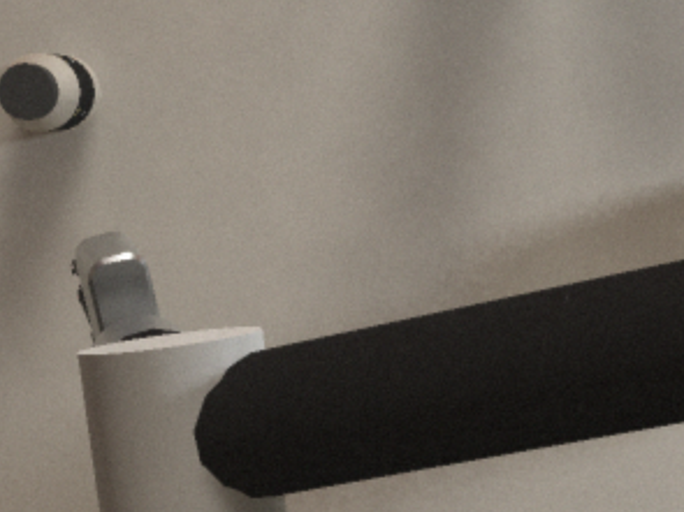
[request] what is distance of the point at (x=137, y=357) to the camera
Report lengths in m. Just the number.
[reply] 0.93
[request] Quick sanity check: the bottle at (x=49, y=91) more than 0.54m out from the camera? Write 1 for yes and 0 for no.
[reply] 1
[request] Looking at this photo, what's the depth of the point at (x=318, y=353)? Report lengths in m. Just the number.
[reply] 0.91
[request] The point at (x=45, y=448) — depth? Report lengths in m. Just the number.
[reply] 1.36
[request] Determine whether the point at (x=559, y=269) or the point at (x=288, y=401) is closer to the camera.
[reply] point at (x=288, y=401)
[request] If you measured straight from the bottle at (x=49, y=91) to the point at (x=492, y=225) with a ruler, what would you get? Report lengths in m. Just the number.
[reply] 0.26
